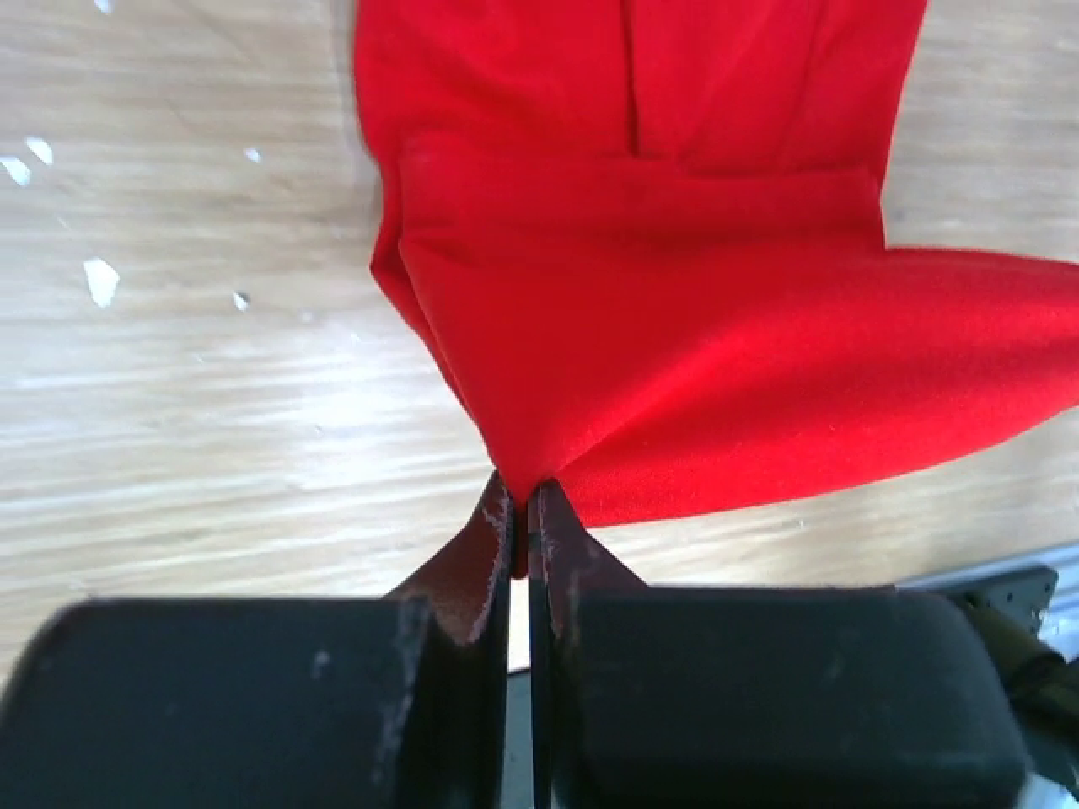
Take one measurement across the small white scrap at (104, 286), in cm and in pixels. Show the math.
True size: about 1.6 cm
Endpoints: (98, 258), (109, 304)
Apparent size = sqrt((109 - 98)^2 + (304 - 258)^2) = 47 px
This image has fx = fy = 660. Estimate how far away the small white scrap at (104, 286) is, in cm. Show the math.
Distance from the camera = focal length * true size / apparent size = 660 * 1.6 / 47 = 22.5 cm
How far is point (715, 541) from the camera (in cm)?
38.1
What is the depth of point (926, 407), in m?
0.227
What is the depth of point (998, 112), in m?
0.341
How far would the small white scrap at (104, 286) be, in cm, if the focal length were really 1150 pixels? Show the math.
Distance from the camera = focal length * true size / apparent size = 1150 * 1.6 / 47 = 39.1 cm
